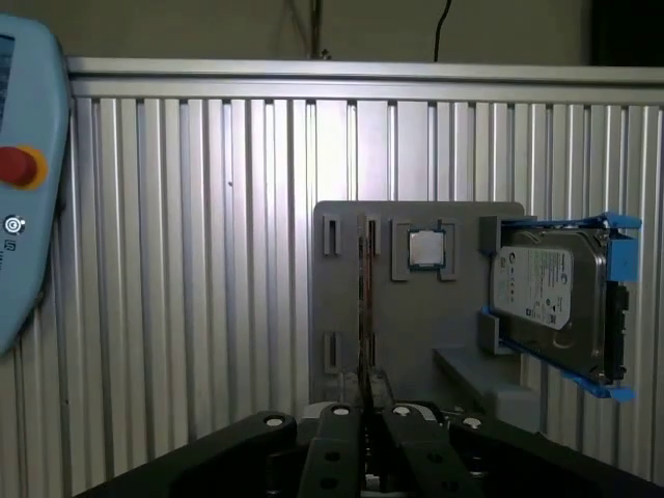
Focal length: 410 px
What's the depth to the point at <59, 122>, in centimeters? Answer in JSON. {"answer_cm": 34.6}
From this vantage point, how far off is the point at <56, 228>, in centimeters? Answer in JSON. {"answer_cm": 37.8}
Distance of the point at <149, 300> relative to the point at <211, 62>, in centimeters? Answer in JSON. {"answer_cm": 22.9}
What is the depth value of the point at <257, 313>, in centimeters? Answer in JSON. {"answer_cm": 39.3}
